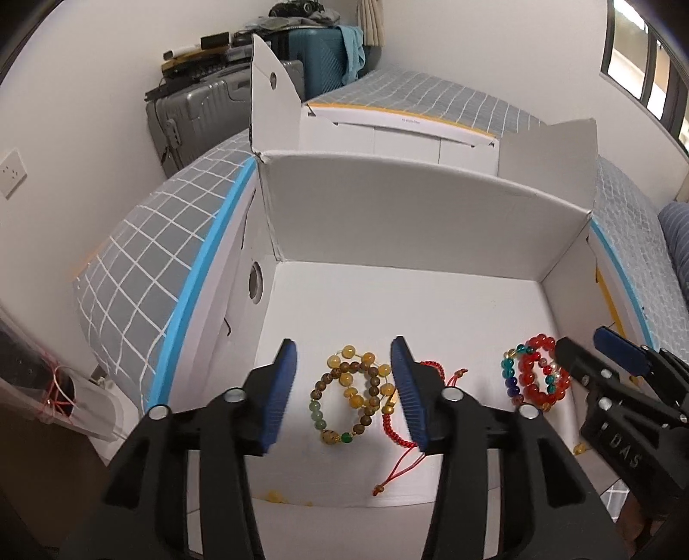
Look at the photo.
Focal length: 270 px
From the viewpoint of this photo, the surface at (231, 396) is 0.075 m away.
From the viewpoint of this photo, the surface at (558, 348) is 0.122 m away.
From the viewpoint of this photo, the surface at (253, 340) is 0.199 m away.
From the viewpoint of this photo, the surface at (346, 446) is 0.168 m away.
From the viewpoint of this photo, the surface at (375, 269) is 0.266 m away.
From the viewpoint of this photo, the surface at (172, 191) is 0.328 m away.
